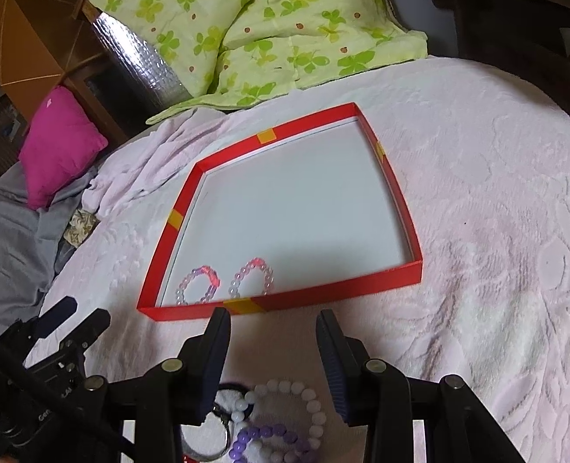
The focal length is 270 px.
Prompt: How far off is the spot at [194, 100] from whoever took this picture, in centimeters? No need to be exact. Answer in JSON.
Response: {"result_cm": 65}

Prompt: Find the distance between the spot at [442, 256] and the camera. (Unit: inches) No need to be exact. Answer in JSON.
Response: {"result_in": 7}

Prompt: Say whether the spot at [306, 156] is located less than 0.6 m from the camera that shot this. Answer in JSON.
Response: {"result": true}

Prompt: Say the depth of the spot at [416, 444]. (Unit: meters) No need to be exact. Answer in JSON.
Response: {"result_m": 0.11}

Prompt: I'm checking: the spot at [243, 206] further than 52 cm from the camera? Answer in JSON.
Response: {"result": false}

